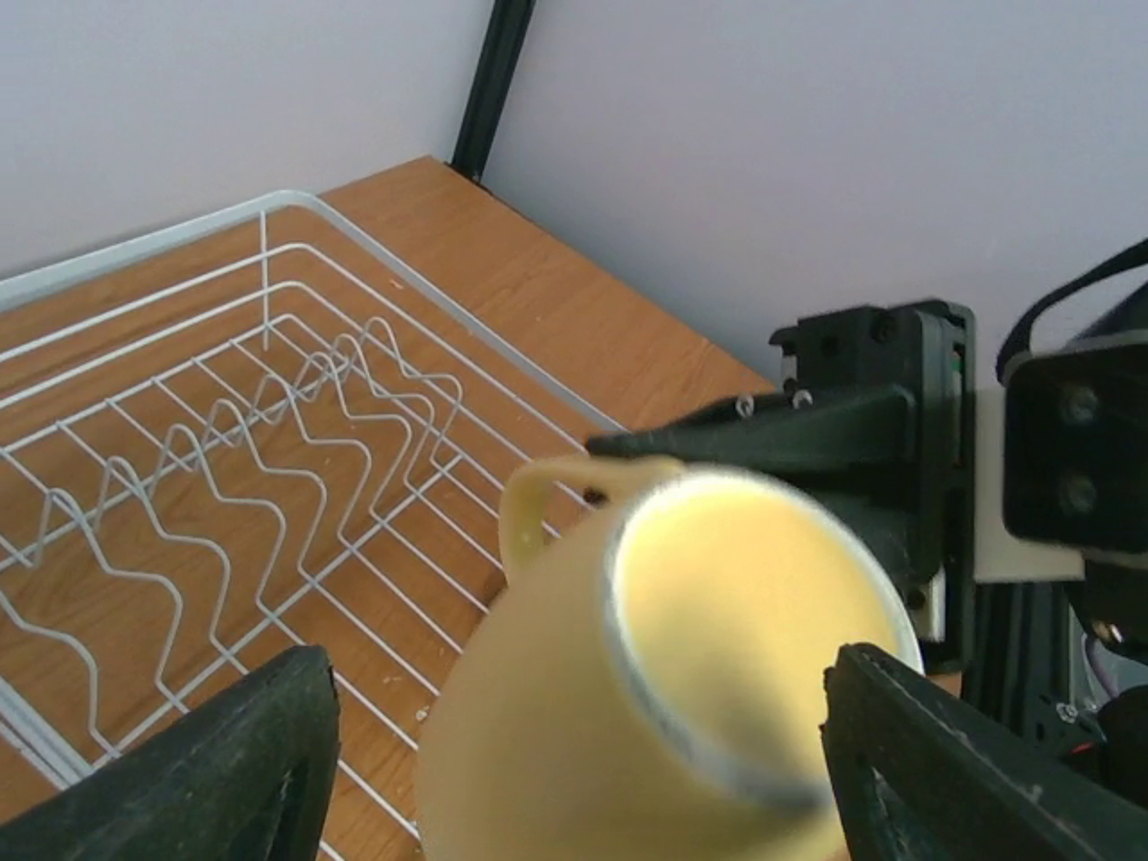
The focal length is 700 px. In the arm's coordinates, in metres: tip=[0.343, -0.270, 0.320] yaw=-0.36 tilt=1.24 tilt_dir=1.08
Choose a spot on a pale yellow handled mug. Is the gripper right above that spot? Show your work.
Pale yellow handled mug: at (628, 713)
Spot straight below the gripper: (578, 689)
Gap right in the image ≈ 0.003 m
Gap up in the image ≈ -0.006 m
Image right, in the arm's axes = (cos(yaw), sin(yaw)) = (cos(-0.36), sin(-0.36)) = (0.936, -0.352)
Image up, in the arm's axes = (-sin(yaw), cos(yaw)) = (0.352, 0.936)
Move = gap right × image right + gap up × image up = 0.003 × (0.936, -0.352) + (-0.006) × (0.352, 0.936) = (0.001, -0.007) m
New position = tip + move = (0.343, -0.270) + (0.001, -0.007) = (0.344, -0.277) m
Distance to move = √(0.001² + (-0.007)²) = 0.007 m
Lined up (within 0.02 m)? 0.007 < 0.02, so yes
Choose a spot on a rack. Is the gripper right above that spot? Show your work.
Rack: at (264, 434)
Spot straight below the gripper: (578, 689)
Gap right in the image ≈ -0.113 m
Gap up in the image ≈ 0.286 m
Image right, in the arm's axes = (cos(yaw), sin(yaw)) = (cos(-0.36), sin(-0.36)) = (0.936, -0.352)
Image up, in the arm's axes = (-sin(yaw), cos(yaw)) = (0.352, 0.936)
Move = gap right × image right + gap up × image up = -0.113 × (0.936, -0.352) + 0.286 × (0.352, 0.936) = (-0.005, 0.307) m
New position = tip + move = (0.343, -0.270) + (-0.005, 0.307) = (0.338, 0.037) m
Distance to move = √((-0.005)² + 0.307²) = 0.307 m
Lined up (within 0.02 m)? 0.307 ≥ 0.02, so no
